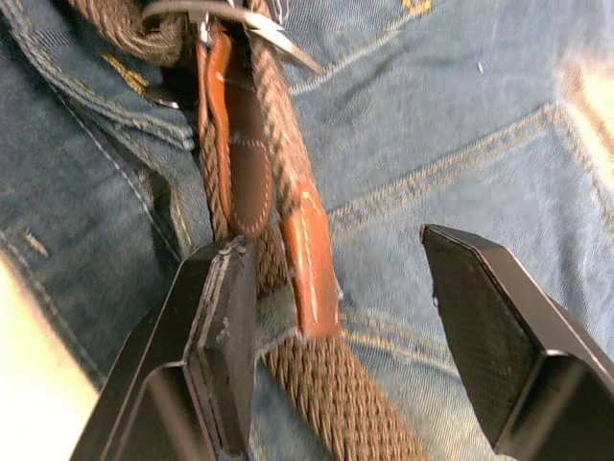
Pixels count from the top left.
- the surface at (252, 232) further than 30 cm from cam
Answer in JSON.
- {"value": false}
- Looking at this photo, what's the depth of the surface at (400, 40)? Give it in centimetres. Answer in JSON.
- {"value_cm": 19.1}
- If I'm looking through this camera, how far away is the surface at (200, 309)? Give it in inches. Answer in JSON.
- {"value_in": 2.6}
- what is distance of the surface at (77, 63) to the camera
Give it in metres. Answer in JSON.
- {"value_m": 0.115}
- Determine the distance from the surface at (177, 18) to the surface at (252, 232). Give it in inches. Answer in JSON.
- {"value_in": 2.5}
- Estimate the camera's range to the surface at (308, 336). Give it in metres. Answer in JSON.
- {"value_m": 0.090}
